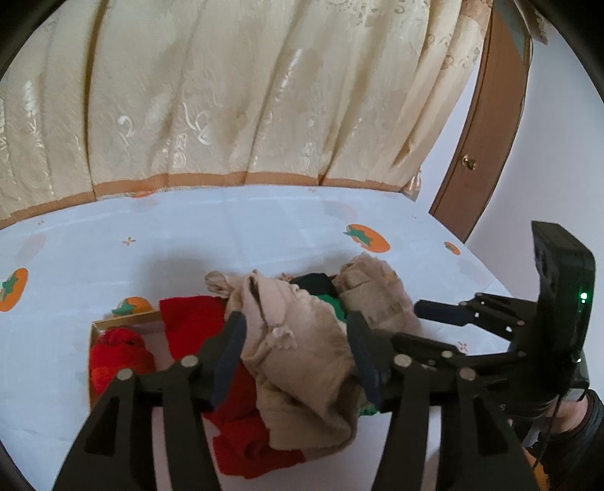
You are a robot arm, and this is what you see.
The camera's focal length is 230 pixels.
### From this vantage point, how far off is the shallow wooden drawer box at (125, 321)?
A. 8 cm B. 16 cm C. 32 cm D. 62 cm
B

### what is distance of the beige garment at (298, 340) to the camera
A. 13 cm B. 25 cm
A

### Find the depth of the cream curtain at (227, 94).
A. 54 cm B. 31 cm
B

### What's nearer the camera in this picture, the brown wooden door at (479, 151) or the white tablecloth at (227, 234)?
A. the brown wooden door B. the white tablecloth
B

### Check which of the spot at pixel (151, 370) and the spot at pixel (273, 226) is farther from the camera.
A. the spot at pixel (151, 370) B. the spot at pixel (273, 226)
B

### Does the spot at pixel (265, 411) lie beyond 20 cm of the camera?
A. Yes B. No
B

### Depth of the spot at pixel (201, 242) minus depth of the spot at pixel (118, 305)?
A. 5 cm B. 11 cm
B

